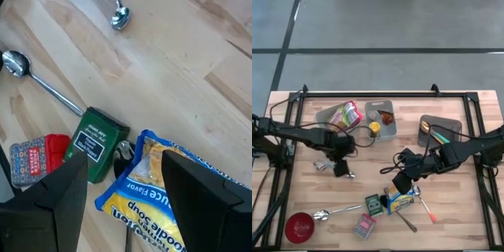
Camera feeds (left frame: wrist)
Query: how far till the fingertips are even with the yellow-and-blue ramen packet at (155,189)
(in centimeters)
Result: 8.7
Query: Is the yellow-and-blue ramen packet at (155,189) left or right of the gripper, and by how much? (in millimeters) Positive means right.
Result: 34
